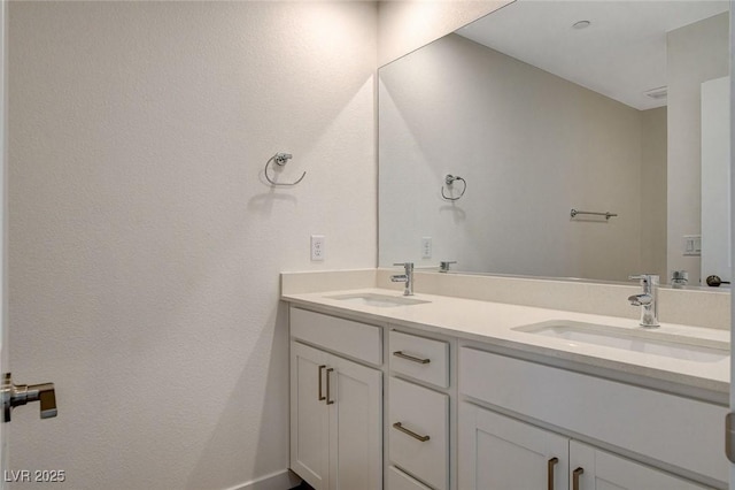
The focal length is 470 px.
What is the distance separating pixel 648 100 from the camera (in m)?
1.37

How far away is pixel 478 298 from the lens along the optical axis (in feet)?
6.10

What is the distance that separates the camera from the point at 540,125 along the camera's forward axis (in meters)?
1.69

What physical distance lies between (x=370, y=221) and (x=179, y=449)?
1237 mm

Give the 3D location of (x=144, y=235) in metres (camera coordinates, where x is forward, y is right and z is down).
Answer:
(1.65, -0.79, -0.03)

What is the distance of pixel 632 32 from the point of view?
143cm

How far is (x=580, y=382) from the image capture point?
0.96 metres

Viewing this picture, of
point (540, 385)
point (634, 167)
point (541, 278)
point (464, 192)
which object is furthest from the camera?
point (464, 192)

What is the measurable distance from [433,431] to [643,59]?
1.25 meters

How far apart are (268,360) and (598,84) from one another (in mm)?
1593

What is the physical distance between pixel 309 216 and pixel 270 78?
0.59 metres

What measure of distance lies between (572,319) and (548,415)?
0.48 metres

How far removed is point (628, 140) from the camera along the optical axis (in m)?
1.41

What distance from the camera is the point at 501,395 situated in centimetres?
111

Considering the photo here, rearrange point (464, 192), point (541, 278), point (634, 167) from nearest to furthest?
point (634, 167)
point (541, 278)
point (464, 192)

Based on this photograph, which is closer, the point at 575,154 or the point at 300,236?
the point at 575,154

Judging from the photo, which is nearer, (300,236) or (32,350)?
(32,350)

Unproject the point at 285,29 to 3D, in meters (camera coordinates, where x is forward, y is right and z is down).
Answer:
(1.99, -0.35, -0.91)

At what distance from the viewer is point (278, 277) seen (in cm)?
197

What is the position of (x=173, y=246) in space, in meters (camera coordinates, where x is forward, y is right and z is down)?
(1.71, -0.71, 0.01)

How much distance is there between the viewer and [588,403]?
3.11 ft

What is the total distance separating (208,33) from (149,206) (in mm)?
701

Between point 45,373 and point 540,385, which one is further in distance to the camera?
point 45,373
